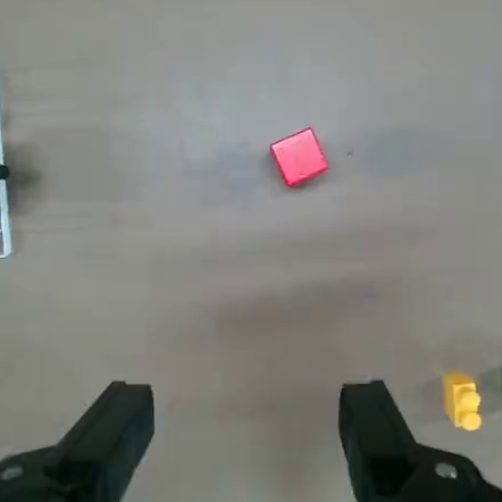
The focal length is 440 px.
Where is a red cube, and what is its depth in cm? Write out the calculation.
Pixel: (299, 157)
Endpoints: (289, 135), (309, 180)
Span in the image = sqrt((309 - 289)^2 + (180 - 135)^2) = 49 px
Actual span ≈ 5.1 cm
Distance from the camera = focal length * actual span / span in the image = 440 * 5.1 / 49 = 45.8 cm
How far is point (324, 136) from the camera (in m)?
0.569
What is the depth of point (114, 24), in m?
0.535
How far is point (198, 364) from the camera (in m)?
0.614
